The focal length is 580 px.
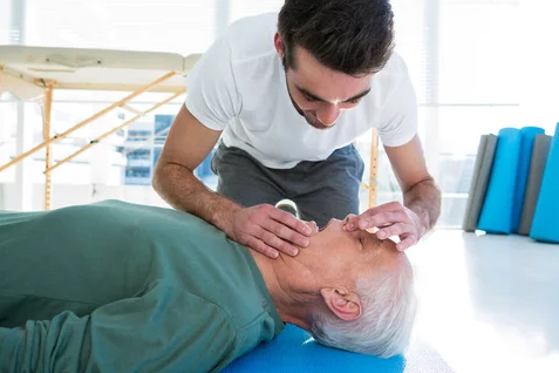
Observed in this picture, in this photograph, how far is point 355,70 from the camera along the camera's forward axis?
141 cm

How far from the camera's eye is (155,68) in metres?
3.33

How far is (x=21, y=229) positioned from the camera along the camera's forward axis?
126 cm

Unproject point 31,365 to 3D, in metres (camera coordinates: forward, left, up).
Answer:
(1.04, 0.45, -0.32)

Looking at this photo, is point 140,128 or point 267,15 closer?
point 267,15

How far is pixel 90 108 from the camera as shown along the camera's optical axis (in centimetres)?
546

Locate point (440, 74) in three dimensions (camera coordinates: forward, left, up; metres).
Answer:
(5.26, -1.46, 1.02)

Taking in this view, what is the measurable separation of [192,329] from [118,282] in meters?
0.22

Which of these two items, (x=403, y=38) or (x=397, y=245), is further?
(x=403, y=38)

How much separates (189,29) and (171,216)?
4189 millimetres

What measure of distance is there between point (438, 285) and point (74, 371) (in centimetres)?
188

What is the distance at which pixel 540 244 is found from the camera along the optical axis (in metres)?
4.14

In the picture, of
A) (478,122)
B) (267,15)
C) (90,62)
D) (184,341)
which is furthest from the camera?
(478,122)

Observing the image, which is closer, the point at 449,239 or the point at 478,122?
the point at 449,239

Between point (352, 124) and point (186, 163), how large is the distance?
0.57m

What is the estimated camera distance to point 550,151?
14.6 ft

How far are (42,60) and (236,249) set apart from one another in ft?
7.99

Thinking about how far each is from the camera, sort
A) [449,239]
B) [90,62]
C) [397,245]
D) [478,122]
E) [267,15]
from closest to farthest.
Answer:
1. [397,245]
2. [267,15]
3. [90,62]
4. [449,239]
5. [478,122]

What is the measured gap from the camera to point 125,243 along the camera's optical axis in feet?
4.02

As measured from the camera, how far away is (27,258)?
1.22 metres

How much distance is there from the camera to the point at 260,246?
4.36 feet

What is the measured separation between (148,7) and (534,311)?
4.35 m

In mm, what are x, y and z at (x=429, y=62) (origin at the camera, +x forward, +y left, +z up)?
(5260, -1367, 1128)
